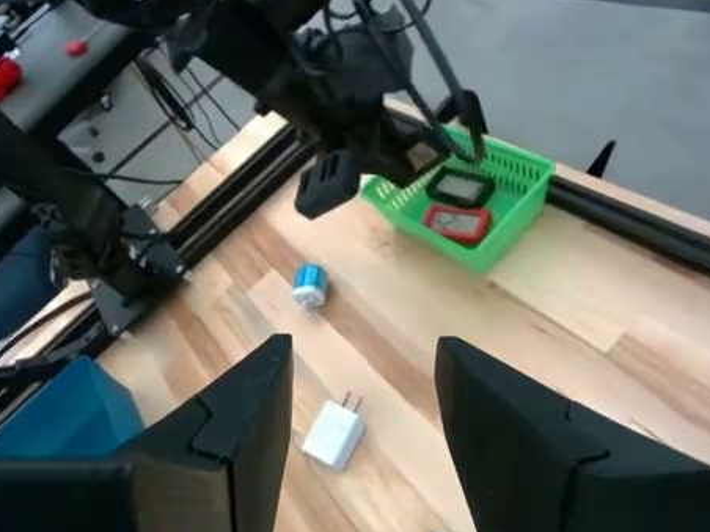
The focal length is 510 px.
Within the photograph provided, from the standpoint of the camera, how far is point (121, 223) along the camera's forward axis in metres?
0.60

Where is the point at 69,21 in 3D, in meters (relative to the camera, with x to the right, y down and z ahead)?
(-0.586, -0.504, 1.002)

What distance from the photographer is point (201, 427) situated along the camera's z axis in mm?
64

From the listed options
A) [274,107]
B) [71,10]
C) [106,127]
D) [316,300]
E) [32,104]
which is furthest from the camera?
[106,127]

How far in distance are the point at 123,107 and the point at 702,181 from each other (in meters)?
2.56

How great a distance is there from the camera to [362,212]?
59.2 cm

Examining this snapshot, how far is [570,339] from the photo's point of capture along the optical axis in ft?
1.37

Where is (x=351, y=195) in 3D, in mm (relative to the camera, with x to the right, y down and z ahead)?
(-4, -51, 367)

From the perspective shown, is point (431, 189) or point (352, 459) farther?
point (431, 189)

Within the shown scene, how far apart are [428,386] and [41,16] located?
47.81 inches

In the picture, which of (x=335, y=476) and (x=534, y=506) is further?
(x=335, y=476)

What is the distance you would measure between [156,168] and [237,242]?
5.596 feet

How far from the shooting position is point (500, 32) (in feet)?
6.80

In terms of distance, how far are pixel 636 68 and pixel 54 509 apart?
200.1 centimetres

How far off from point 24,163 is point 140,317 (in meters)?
0.23

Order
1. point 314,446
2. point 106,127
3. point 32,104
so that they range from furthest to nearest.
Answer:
point 106,127
point 32,104
point 314,446

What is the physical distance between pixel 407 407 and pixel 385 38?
11.47 inches

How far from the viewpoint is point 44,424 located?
0.53 meters

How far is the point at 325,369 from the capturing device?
0.49m

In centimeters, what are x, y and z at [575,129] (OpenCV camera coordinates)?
(68.7, -42.8, 164.6)

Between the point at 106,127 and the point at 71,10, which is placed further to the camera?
the point at 106,127

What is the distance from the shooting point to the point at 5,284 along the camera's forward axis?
1.44 meters

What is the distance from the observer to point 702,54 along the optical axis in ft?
5.31
